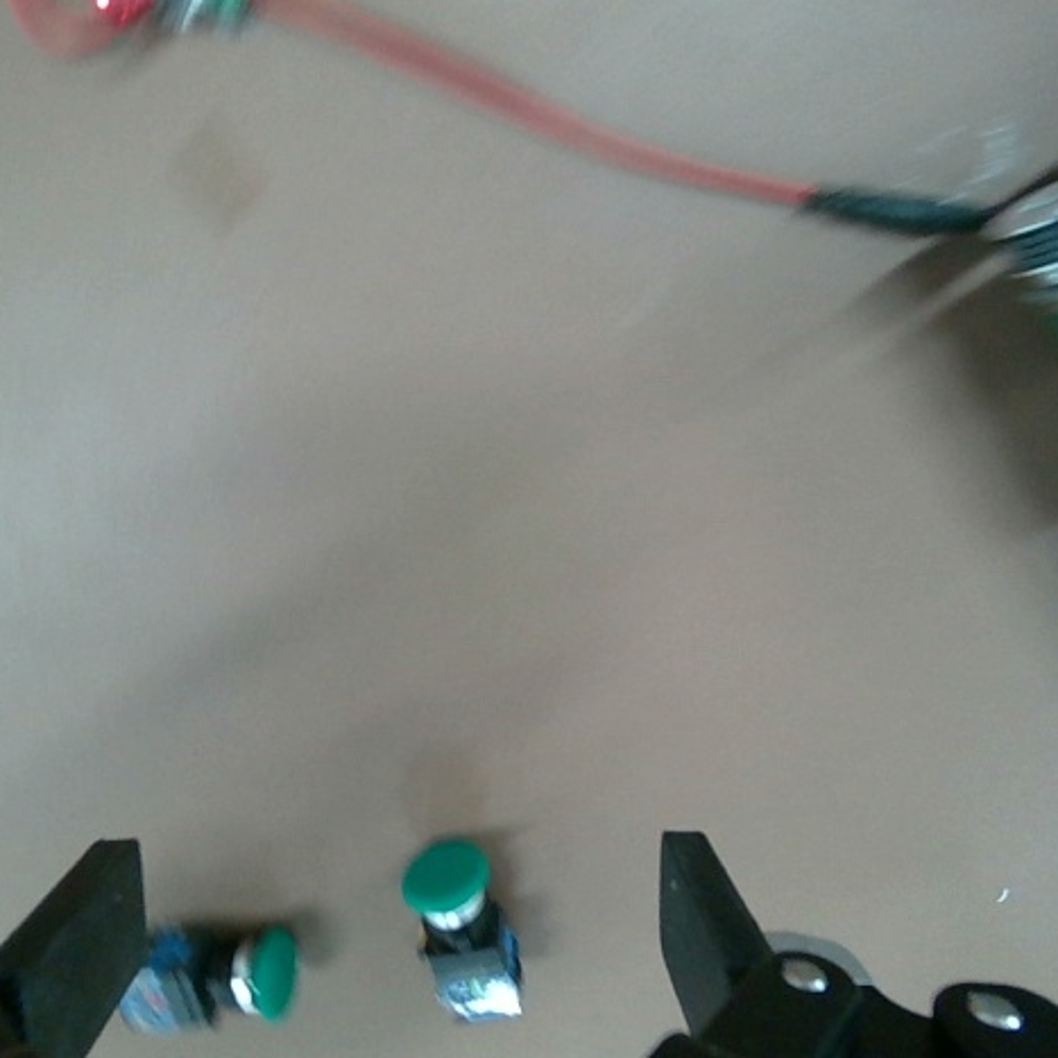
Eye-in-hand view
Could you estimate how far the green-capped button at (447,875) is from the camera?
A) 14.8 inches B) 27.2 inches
A)
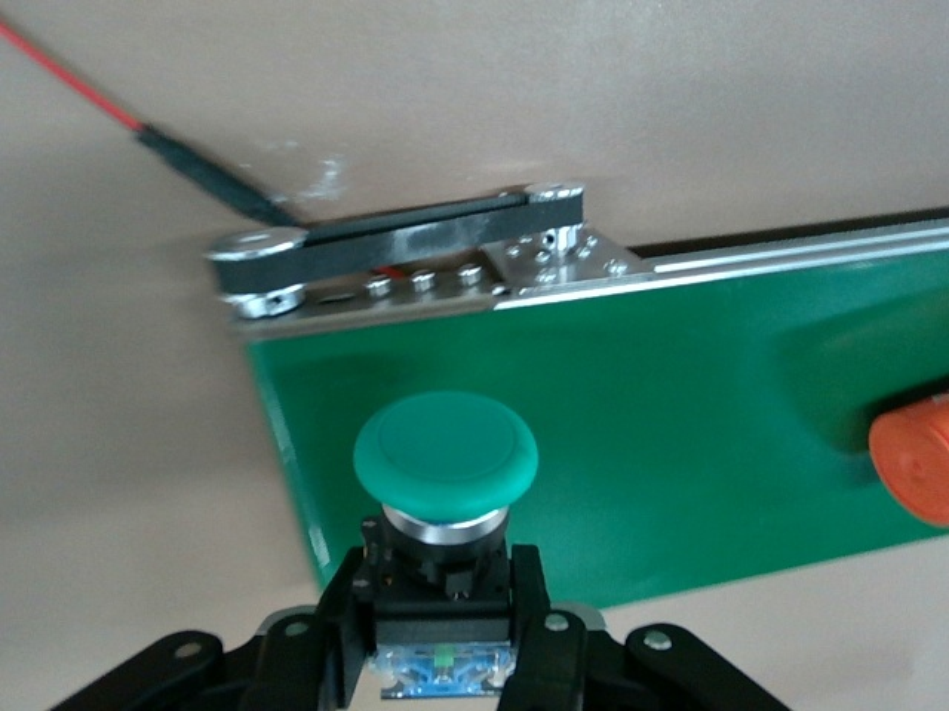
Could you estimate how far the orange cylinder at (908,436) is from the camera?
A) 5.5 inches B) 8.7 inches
B)
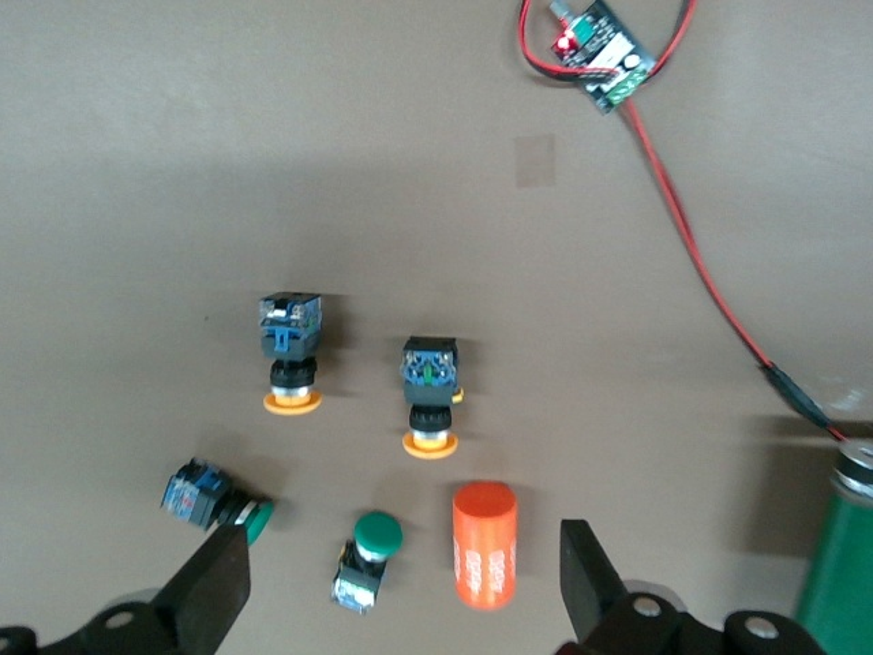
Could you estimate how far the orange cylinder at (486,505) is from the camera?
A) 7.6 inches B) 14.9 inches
B)
